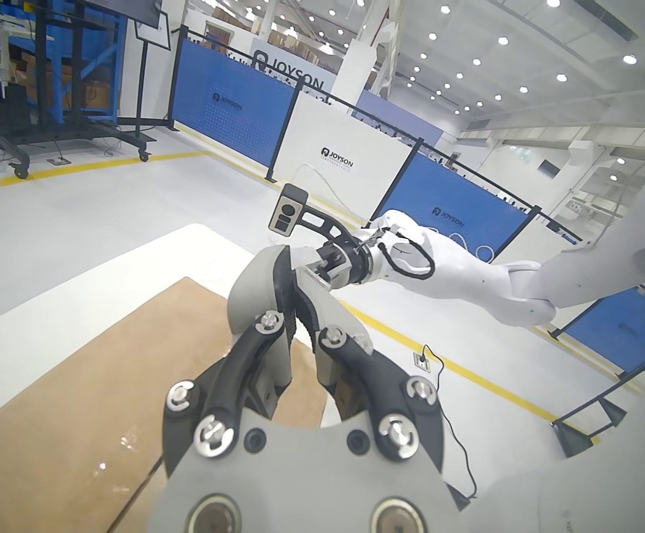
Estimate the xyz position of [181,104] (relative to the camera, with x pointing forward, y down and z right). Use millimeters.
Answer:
(2915, -2092, -1588)

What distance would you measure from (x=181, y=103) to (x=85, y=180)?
1.992m

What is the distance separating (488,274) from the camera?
1.280 ft

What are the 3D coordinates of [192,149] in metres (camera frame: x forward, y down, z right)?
(2.785, -1.434, -1.366)

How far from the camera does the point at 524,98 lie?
4.719 metres

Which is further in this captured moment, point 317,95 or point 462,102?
point 462,102

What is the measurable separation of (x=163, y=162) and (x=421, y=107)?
6.550 metres

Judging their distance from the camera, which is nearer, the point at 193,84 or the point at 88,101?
the point at 88,101

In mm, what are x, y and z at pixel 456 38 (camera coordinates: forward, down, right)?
(4319, -4554, 2910)

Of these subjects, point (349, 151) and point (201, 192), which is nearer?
point (201, 192)

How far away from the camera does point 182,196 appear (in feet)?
6.329

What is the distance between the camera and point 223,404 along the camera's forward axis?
63 mm

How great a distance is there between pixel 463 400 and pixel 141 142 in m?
3.235

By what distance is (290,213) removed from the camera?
0.320 meters

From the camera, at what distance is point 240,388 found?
0.069 m

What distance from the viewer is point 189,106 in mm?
2899

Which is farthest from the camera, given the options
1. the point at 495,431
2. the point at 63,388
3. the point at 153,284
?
the point at 495,431

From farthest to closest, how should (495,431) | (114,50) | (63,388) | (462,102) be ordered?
1. (462,102)
2. (114,50)
3. (495,431)
4. (63,388)

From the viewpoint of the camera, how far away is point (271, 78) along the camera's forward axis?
2516 mm

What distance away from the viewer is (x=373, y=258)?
32.2 centimetres

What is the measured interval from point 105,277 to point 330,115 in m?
2.750

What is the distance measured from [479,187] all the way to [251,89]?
270.9 cm

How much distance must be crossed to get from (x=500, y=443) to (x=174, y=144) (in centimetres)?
387.9
